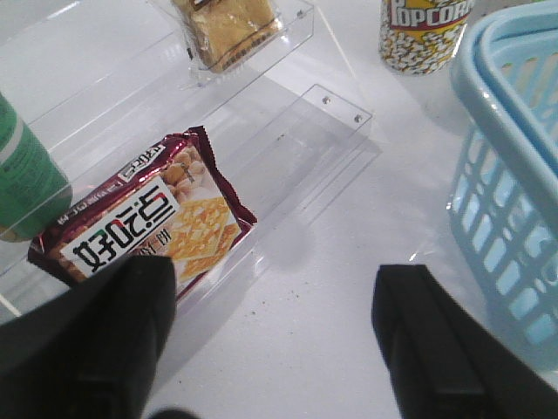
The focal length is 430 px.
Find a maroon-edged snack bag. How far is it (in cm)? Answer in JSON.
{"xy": [169, 205], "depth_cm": 31.8}
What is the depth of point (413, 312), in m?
0.090
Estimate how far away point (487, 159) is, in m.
0.291
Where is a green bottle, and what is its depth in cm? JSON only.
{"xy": [36, 191], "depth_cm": 28.8}
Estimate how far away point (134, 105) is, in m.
0.518
